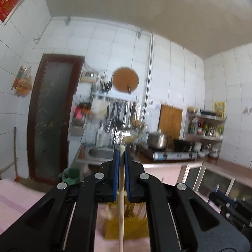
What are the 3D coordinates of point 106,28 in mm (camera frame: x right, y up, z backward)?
(-279, 1502, -1386)

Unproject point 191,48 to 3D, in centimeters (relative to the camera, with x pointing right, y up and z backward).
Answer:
(131.8, 151.3, -172.9)

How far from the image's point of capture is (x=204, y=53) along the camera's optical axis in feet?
5.73

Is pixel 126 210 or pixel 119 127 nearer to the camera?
pixel 126 210

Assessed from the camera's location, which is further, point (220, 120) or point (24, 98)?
point (220, 120)

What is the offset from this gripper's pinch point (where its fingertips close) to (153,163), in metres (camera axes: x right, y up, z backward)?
(0.275, -0.330, -0.987)

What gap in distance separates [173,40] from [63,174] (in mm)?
2701

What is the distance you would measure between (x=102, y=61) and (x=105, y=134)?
0.98 metres

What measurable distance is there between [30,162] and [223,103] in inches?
128.68

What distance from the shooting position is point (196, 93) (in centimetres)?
193.7

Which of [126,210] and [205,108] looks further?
[205,108]

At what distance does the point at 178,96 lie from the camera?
1.81 meters

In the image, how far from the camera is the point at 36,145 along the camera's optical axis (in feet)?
4.27

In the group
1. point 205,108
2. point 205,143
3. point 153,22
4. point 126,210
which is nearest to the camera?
point 126,210

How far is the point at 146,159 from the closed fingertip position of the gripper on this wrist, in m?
1.16

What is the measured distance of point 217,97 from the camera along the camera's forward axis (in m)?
1.70

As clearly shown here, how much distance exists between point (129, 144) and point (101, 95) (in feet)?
2.35

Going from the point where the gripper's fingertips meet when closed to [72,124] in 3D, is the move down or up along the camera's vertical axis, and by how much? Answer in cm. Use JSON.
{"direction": "up", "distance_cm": 5.5}

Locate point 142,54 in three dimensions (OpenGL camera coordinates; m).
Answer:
(0.255, 1.084, -1.578)

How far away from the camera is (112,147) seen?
1471mm

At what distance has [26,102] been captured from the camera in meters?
1.19

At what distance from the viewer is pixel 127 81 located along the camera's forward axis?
1532mm

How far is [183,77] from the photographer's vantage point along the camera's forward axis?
1.83 meters

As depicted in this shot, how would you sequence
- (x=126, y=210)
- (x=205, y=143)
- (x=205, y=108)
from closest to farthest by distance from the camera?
(x=126, y=210) < (x=205, y=143) < (x=205, y=108)

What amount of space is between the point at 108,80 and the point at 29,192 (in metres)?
1.45

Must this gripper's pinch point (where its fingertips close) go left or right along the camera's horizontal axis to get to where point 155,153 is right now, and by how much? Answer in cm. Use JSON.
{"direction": "right", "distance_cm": 31.3}

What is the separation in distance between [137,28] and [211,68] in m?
1.66
